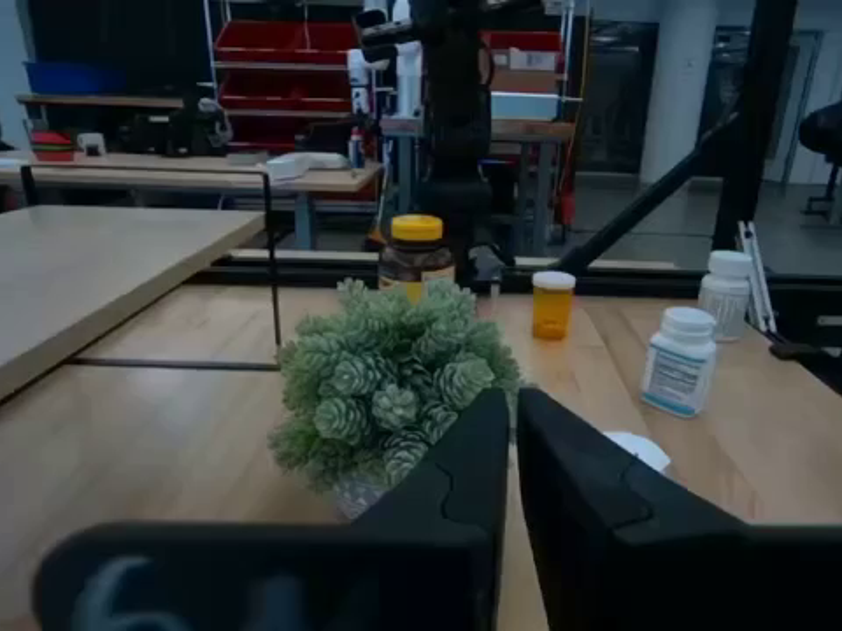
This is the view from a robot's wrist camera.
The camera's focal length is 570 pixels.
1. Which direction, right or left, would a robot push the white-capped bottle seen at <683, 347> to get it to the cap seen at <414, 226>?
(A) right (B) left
B
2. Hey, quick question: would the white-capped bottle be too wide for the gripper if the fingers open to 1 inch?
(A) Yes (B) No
A
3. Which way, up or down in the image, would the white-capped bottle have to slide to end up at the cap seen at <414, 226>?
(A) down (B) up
B
